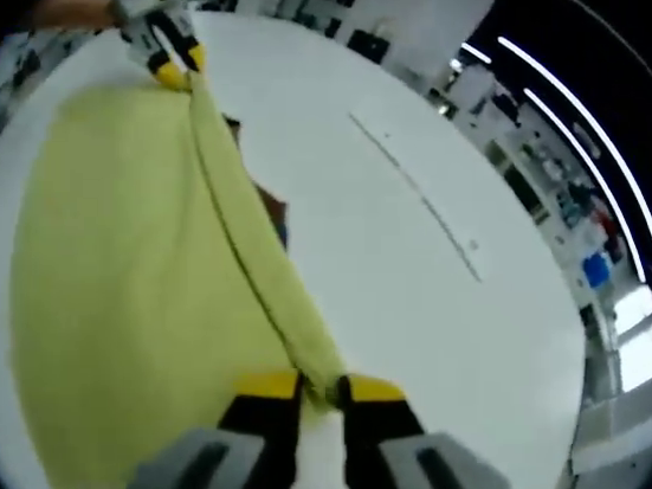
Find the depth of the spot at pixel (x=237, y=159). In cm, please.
It's about 16.4cm away.
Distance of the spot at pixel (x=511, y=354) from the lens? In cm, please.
It's 18.0cm away.
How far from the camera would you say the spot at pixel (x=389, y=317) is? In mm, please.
Estimated at 153mm.
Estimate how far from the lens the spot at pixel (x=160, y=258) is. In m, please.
Close to 0.109m.
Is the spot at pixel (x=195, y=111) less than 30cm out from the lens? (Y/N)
Y
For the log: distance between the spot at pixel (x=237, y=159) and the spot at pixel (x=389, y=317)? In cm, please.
Approximately 15.2cm.
